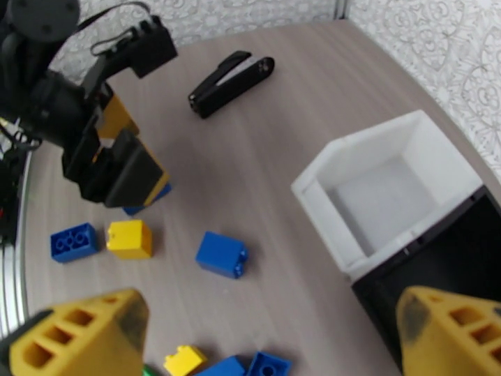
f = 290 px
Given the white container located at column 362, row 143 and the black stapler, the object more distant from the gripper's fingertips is the black stapler.
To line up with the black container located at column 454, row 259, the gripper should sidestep right.
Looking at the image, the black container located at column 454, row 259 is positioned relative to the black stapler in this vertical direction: down.
